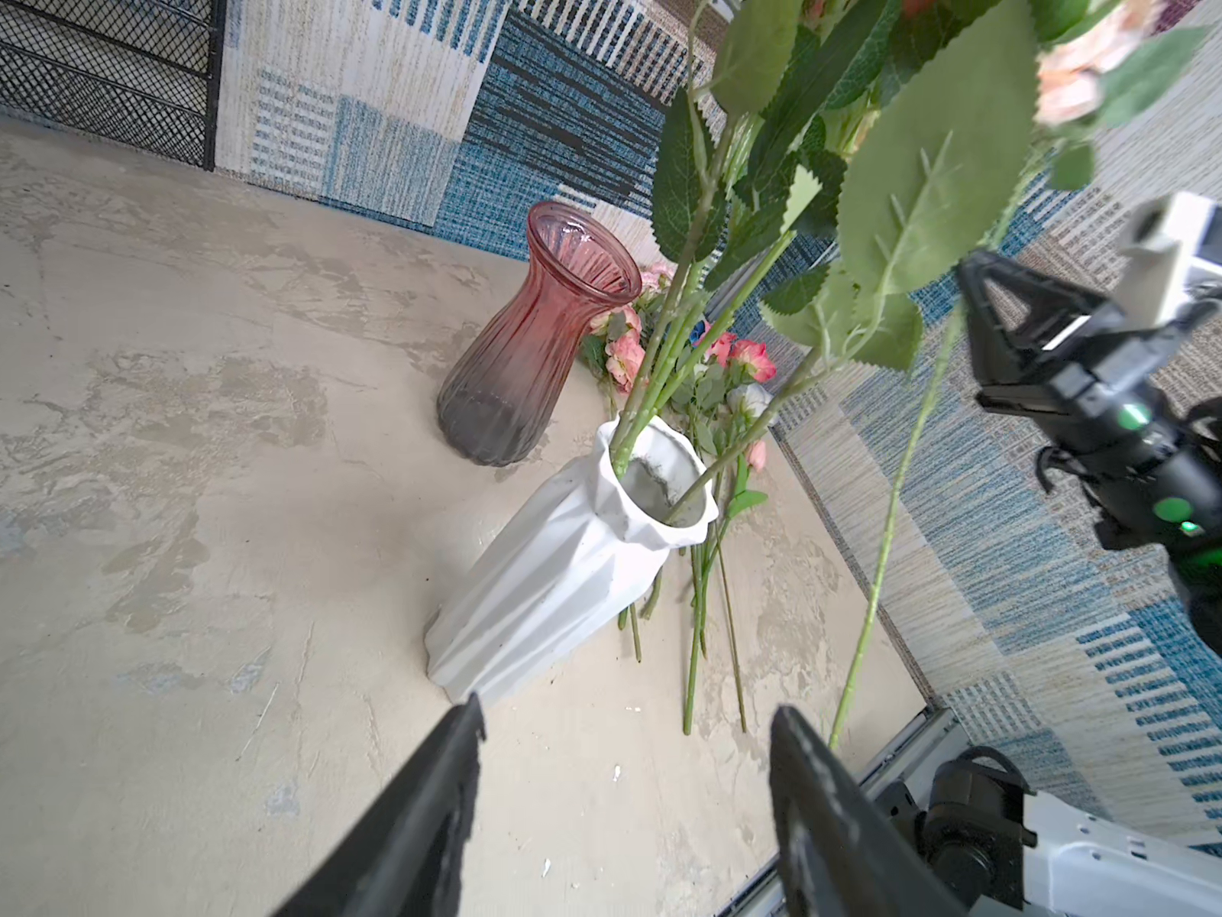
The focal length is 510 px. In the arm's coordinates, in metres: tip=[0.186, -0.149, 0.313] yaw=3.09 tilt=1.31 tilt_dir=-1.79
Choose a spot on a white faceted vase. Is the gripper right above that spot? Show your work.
White faceted vase: pixel (580, 557)
Where the gripper would land: (312, 916)
Error right in the image ≈ 0.041 m
Error up in the image ≈ 0.109 m
Image right, in the arm's axes = (cos(yaw), sin(yaw)) = (cos(3.09), sin(3.09)) = (-0.999, 0.052)
Image up, in the arm's axes = (-sin(yaw), cos(yaw)) = (-0.052, -0.999)
Move = error right · image right + error up · image up = 0.041 · (-0.999, 0.052) + 0.109 · (-0.052, -0.999) = (-0.047, -0.107) m
Target = tip + move = (0.186, -0.149) + (-0.047, -0.107) = (0.139, -0.256) m
Distance to move = √((-0.047)² + (-0.107)²) = 0.117 m
Lined up (within 0.02 m)? 0.117 ≥ 0.02, so no
